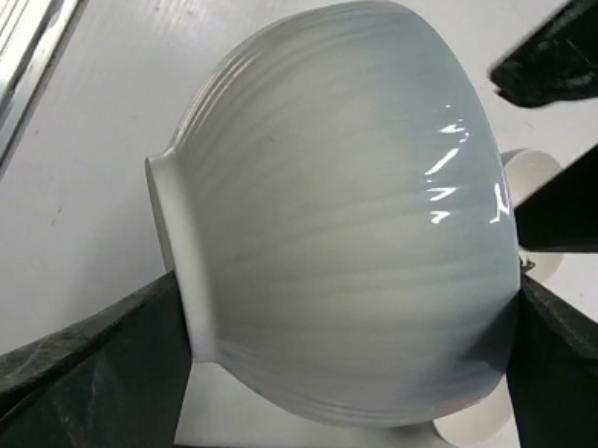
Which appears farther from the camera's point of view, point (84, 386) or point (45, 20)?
point (45, 20)

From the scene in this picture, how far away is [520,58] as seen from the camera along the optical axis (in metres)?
0.127

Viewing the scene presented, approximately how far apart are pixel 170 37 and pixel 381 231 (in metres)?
0.298

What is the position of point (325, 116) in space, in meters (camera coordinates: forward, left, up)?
(0.122, -0.005, 0.022)

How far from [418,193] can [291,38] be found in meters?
0.048

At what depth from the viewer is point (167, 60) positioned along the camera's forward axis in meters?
0.376

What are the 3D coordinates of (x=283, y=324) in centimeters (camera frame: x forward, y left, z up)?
(12.5, 0.3, -2.1)

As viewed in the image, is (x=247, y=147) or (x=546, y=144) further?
(x=546, y=144)

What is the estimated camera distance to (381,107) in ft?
0.396

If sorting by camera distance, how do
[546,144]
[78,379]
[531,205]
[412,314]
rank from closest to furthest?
[78,379] < [412,314] < [531,205] < [546,144]

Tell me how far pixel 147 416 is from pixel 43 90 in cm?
27.5

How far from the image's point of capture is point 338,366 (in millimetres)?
125

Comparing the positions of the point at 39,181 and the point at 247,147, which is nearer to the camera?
the point at 247,147

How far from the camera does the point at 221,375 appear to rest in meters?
0.417

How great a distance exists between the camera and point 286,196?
122mm

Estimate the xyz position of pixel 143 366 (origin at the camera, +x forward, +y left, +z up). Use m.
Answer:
(0.116, 0.029, -0.026)

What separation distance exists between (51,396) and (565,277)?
61.2cm

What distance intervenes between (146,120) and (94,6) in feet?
0.226

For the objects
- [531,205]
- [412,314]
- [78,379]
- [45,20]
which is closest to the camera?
[78,379]

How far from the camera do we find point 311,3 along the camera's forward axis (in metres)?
0.421

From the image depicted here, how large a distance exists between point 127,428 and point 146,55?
299 mm

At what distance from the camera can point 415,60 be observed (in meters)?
0.127

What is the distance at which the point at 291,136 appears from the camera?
0.406 feet
